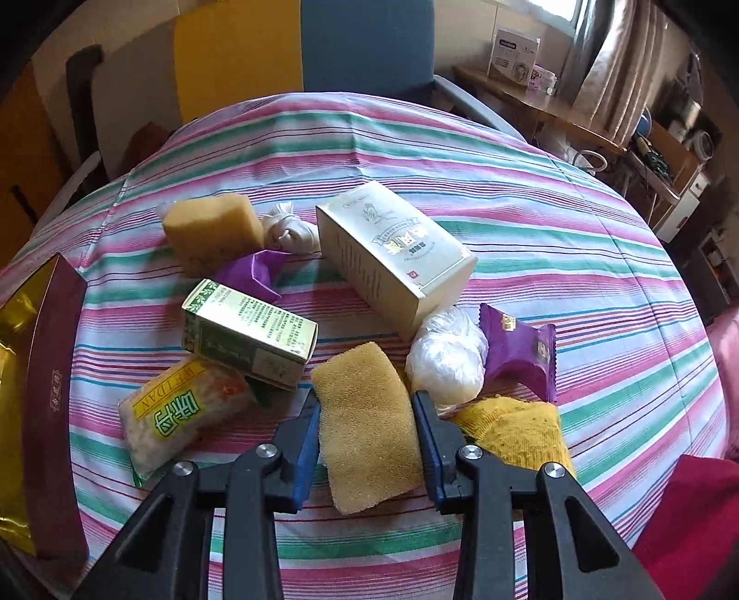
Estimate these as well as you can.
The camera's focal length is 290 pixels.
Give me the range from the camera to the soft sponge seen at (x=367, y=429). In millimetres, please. Looking through the camera, the soft sponge seen at (x=367, y=429) is about 96mm away.
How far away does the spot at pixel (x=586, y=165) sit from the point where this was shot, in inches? The depth of the spot at pixel (x=586, y=165) is 24.9in.
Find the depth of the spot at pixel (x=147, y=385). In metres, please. In camera coordinates, the spot at pixel (x=147, y=385) has a depth of 0.131m.
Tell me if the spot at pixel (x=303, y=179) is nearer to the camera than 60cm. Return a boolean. true
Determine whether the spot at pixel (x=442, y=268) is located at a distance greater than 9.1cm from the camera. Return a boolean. true
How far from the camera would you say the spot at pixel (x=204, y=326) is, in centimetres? In this image, the depth of the spot at pixel (x=204, y=326) is roughly 12.5cm.
